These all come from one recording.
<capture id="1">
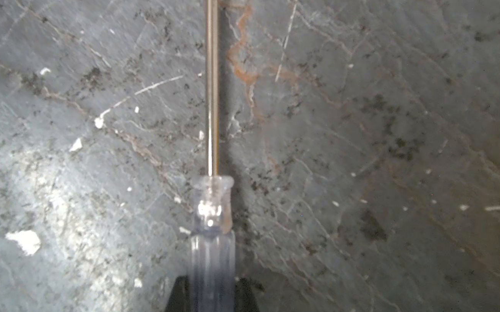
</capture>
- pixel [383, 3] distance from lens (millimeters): 110
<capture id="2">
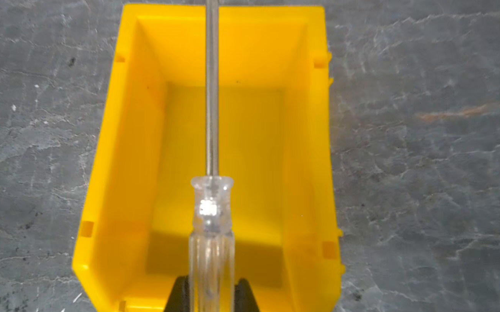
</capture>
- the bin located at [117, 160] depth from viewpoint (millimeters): 133
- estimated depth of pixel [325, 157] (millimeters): 129
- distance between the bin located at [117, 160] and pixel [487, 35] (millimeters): 314
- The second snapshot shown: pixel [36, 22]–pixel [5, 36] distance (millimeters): 34
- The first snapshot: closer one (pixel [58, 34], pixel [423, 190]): pixel [58, 34]
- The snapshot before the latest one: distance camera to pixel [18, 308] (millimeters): 89
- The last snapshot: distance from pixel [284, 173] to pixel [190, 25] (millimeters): 118
